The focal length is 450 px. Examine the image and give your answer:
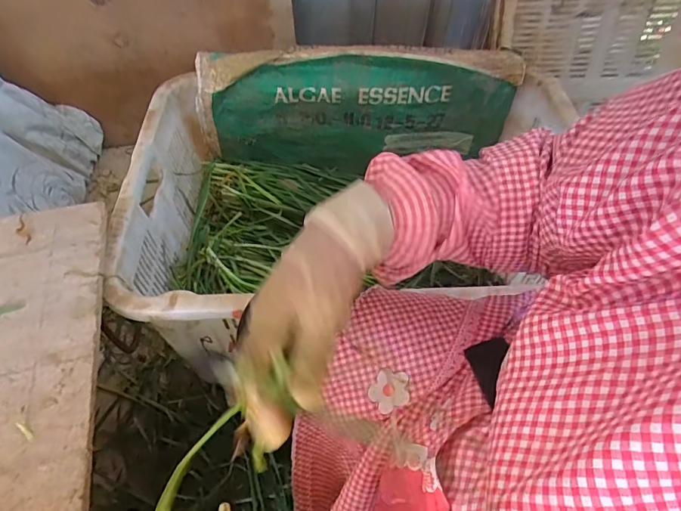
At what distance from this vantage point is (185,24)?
104.1 centimetres

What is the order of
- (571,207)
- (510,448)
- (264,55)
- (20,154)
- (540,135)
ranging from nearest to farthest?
(510,448) → (571,207) → (540,135) → (264,55) → (20,154)

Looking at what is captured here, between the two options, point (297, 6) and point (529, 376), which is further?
point (297, 6)

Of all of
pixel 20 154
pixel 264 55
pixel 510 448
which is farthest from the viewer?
pixel 20 154

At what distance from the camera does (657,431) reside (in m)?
0.155

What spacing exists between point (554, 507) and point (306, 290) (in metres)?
0.163

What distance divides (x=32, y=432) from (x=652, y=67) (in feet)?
3.117

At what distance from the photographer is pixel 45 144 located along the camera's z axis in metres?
0.977

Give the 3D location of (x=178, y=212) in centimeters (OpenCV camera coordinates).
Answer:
(-27.4, -7.2, 76.2)

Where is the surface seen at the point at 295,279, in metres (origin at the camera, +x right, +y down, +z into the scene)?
(-0.028, 0.015, 0.278)

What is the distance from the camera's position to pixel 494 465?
0.214 m

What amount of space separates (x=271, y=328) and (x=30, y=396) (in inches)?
12.14

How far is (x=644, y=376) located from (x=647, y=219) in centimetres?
7.4

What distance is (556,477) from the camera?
0.583 ft

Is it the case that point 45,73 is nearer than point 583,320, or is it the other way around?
point 583,320

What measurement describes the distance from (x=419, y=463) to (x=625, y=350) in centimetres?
18.7

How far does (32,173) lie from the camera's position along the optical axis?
0.956 metres

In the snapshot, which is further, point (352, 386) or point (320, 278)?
point (352, 386)

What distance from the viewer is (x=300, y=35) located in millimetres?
1534

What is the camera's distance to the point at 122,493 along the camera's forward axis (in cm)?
70.5

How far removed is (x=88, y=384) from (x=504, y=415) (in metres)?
0.388

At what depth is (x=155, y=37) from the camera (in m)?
1.056

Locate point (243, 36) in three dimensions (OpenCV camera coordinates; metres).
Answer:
(-0.229, -0.519, 1.068)
